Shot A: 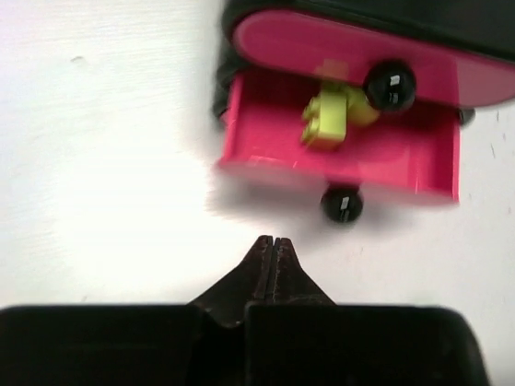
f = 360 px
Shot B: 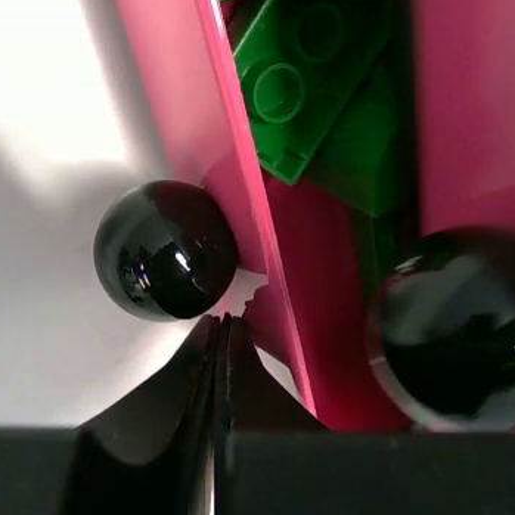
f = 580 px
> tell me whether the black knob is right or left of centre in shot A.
Right.
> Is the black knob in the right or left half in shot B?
Left.
